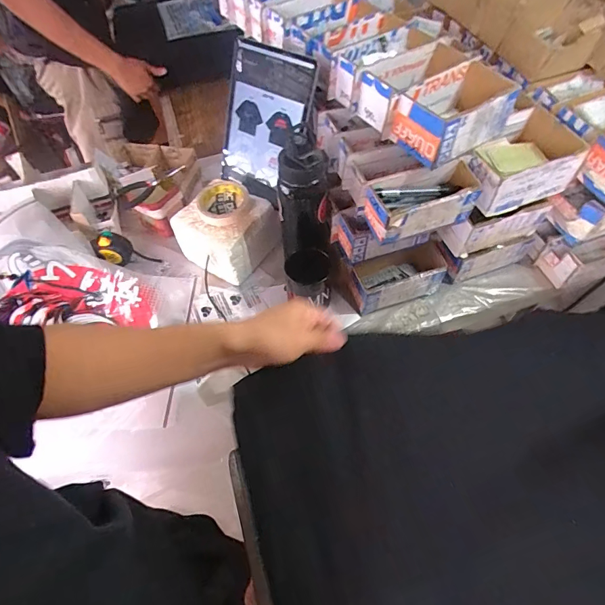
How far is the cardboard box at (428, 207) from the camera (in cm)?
59.6
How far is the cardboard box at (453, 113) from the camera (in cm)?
58.6
